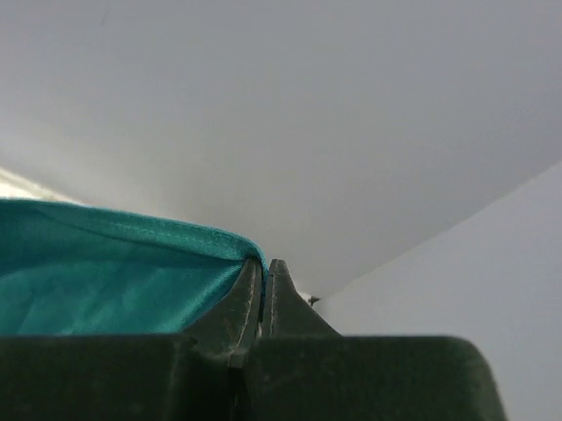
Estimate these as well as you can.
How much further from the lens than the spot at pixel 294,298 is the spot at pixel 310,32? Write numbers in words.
twenty-eight centimetres
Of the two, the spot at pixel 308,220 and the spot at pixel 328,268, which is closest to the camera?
the spot at pixel 308,220
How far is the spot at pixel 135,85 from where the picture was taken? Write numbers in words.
forty-five centimetres
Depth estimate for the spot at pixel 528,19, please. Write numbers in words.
thirty-six centimetres
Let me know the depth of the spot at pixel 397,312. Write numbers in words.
sixty-one centimetres
